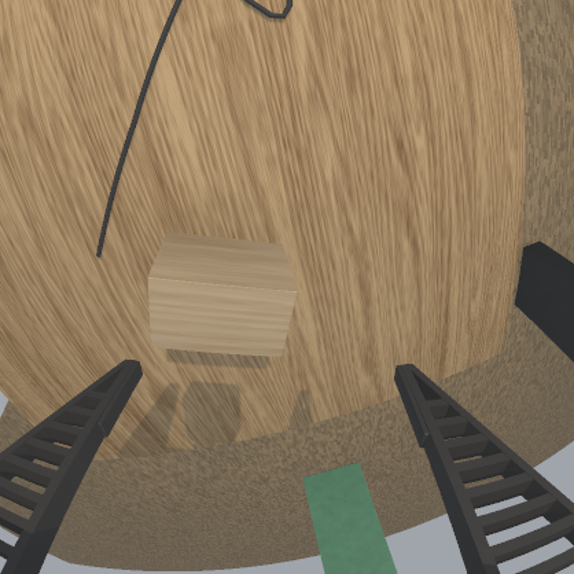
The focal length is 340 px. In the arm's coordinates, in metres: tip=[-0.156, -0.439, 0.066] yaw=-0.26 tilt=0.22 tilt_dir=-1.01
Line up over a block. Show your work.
Block: pixel (220, 295)
Spot straight below the gripper: (248, 235)
Gap right in the image ~ -0.017 m
Gap up in the image ~ -0.008 m
Image right, in the arm's axes = (cos(yaw), sin(yaw)) = (cos(-0.26), sin(-0.26)) = (0.966, -0.257)
Image up, in the arm's axes = (-sin(yaw), cos(yaw)) = (0.257, 0.966)
Move = gap right * image right + gap up * image up = -0.017 * (0.966, -0.257) + (-0.008) * (0.257, 0.966) = (-0.018, -0.003) m
Target = tip + move = (-0.156, -0.439) + (-0.018, -0.003) = (-0.174, -0.442) m
Length of the move = sqrt((-0.018)**2 + (-0.003)**2) = 0.018 m
Lined up to begin with (within 0.02 m)? 0.018 < 0.02, so yes
